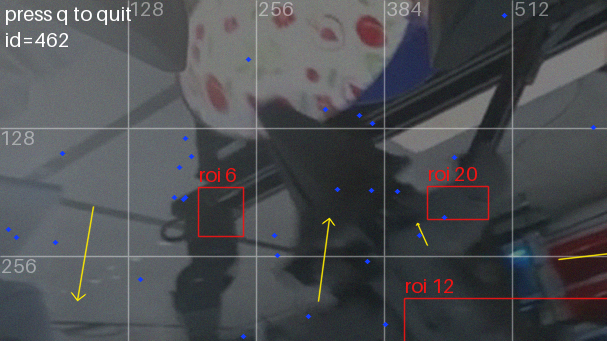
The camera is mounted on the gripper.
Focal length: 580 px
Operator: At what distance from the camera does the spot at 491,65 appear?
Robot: about 0.58 metres
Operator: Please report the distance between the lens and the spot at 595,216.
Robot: about 3.91 metres
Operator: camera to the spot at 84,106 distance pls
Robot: about 1.96 metres
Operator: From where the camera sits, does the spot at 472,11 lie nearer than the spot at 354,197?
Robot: yes
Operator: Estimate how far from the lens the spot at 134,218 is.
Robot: about 2.89 metres
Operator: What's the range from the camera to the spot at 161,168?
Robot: about 2.47 metres
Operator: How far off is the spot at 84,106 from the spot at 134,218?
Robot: about 1.03 metres
